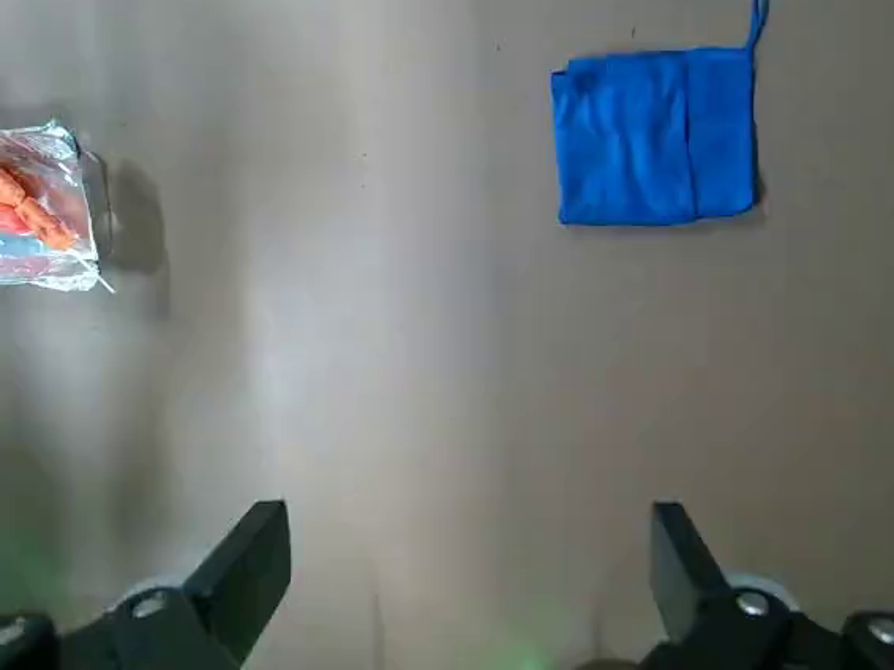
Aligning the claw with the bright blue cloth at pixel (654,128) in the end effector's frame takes 13.5 cm right and 15.3 cm up.
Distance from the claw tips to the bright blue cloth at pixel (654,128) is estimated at 44.5 cm.
